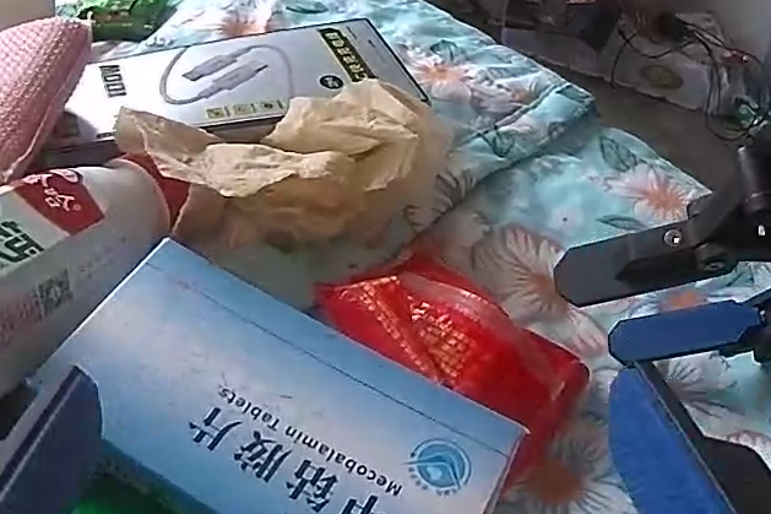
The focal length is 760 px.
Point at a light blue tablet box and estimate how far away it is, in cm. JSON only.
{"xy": [293, 431], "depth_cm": 19.8}
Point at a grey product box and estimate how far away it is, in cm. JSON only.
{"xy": [256, 75], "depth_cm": 35.7}
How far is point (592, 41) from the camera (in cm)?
140.5
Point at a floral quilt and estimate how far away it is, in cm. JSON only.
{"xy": [550, 124], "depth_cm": 40.9}
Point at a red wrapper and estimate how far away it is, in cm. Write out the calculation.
Location: (452, 333)
Edge pixels: (370, 276), (559, 428)
Span in pixels = sqrt((559 - 370)**2 + (428 - 276)**2) = 243 px
Physical span ~ 8.4 cm
Depth = focal length * physical span / span in pixels = 760 * 8.4 / 243 = 26.3 cm
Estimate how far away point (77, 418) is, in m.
0.111
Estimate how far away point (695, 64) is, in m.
1.435
